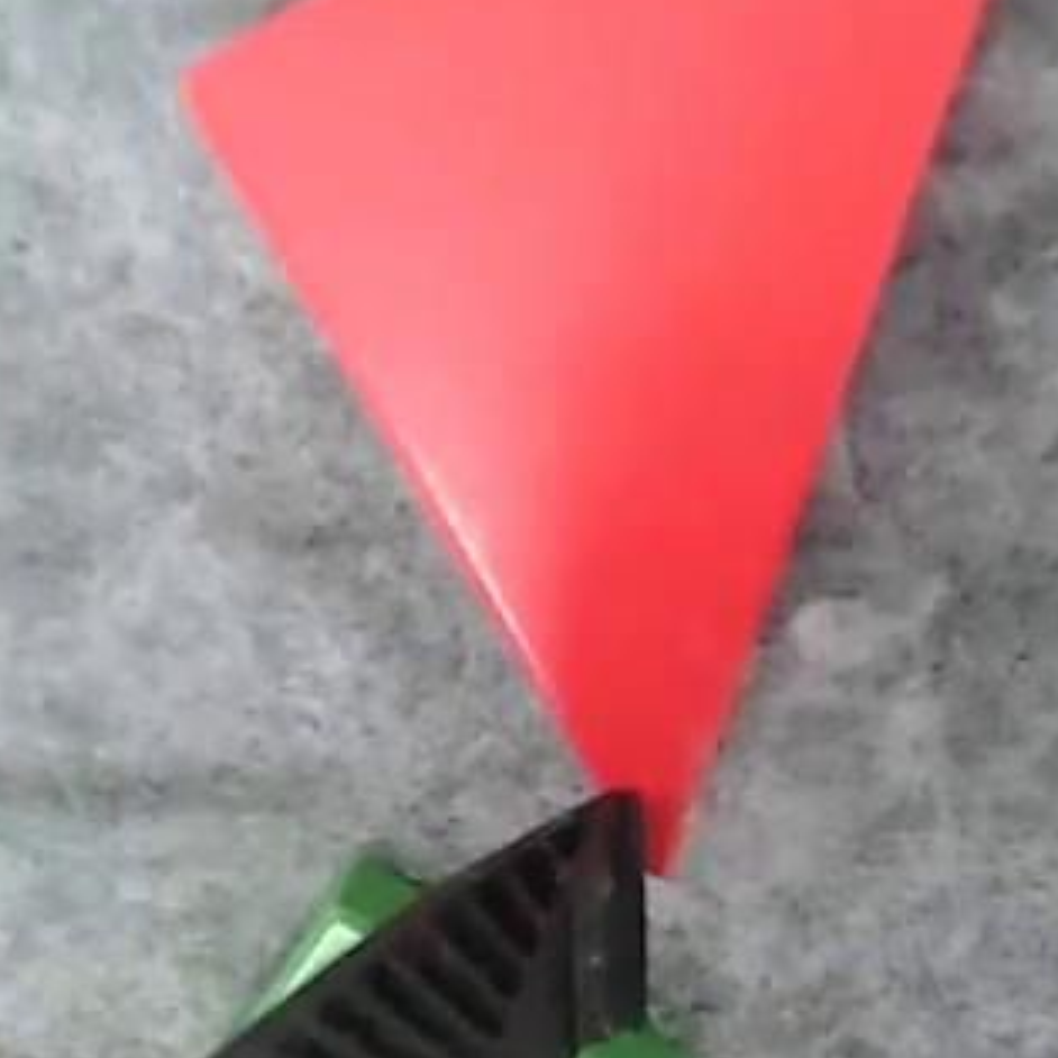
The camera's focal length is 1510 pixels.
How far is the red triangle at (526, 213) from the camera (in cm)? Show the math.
Physical size ~ 5.0 cm
Opposite edges: (189, 92), (865, 335)
Size in the image = sqrt((865 - 189)**2 + (335 - 92)**2) = 718 px
Depth = focal length * physical size / size in the image = 1510 * 5.0 / 718 = 10.5 cm
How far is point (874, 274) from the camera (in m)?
0.107
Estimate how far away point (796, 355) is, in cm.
10.9
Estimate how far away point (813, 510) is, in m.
0.121
